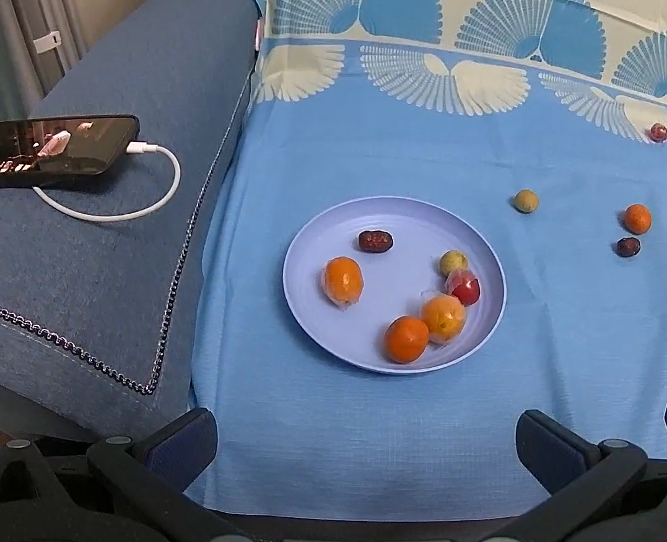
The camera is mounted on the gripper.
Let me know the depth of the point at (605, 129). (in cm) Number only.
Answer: 60.8
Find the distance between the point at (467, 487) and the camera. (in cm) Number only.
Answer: 31.0
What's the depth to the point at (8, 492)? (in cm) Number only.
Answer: 7.0
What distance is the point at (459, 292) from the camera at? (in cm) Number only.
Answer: 39.9
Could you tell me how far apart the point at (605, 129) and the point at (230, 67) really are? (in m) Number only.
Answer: 0.561
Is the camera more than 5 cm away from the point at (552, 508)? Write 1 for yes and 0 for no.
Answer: 1
